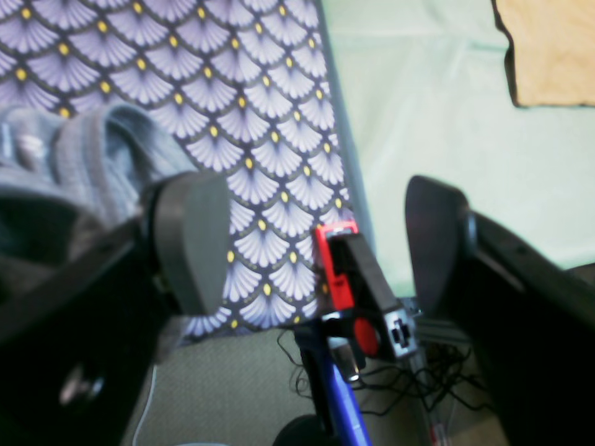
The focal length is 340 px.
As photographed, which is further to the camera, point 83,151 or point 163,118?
point 163,118

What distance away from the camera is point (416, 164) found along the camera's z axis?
264 mm

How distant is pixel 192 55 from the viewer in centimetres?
22.0

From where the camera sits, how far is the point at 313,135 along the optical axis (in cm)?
23.3

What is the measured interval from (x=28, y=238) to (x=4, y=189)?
25 millimetres

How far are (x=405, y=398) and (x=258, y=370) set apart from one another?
420mm

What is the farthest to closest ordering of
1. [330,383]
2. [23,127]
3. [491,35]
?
[491,35]
[330,383]
[23,127]

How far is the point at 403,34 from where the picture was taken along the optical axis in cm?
28.4

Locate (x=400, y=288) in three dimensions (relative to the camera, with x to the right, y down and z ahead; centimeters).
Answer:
(7.4, 4.7, 23.9)

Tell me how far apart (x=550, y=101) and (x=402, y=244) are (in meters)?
0.255

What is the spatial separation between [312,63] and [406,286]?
0.174 metres

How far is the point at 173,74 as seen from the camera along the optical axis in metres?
0.216

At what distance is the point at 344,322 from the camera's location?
230 millimetres

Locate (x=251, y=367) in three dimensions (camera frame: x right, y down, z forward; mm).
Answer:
(-122, 388, 917)

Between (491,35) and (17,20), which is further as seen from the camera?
(491,35)

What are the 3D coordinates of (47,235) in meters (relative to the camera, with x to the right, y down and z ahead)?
(-0.105, 0.005, 0.149)

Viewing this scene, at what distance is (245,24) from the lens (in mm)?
232

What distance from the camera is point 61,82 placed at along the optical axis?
7.63 inches

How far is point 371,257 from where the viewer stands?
0.654 feet

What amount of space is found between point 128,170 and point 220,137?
0.190 ft

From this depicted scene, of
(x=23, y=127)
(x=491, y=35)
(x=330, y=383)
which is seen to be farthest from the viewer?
(x=491, y=35)

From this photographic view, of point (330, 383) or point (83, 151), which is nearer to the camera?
point (83, 151)

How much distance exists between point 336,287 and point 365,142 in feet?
0.360
